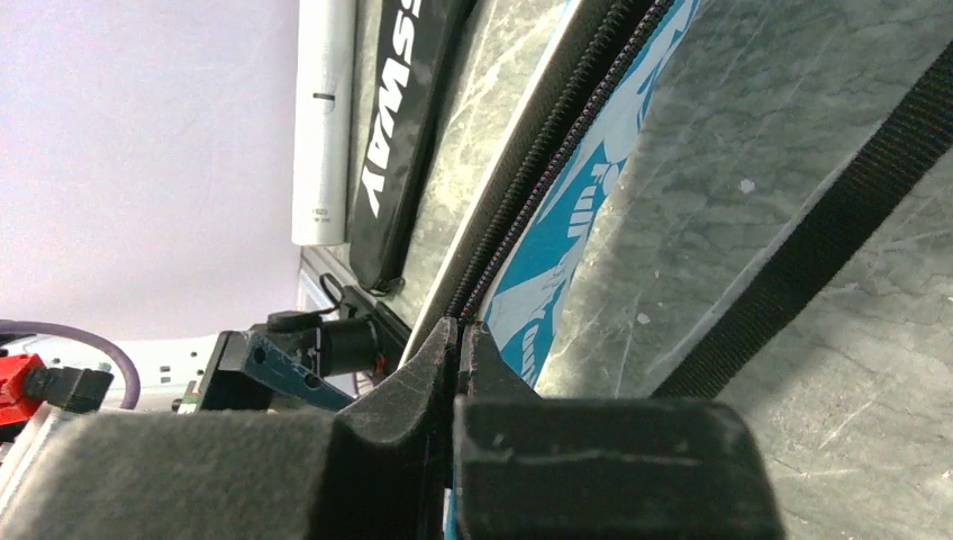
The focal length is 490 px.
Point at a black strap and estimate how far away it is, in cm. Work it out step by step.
Pixel: (908, 145)
Edges: (804, 220), (849, 258)
Span in the image = sqrt((849 - 804)**2 + (258 - 220)**2) = 59 px
True span ~ 2.5 cm
Distance = focal length * true span / span in the image = 490 * 2.5 / 59 = 20.8 cm
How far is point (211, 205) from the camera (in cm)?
68.8
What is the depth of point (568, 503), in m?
0.03
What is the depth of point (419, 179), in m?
0.49
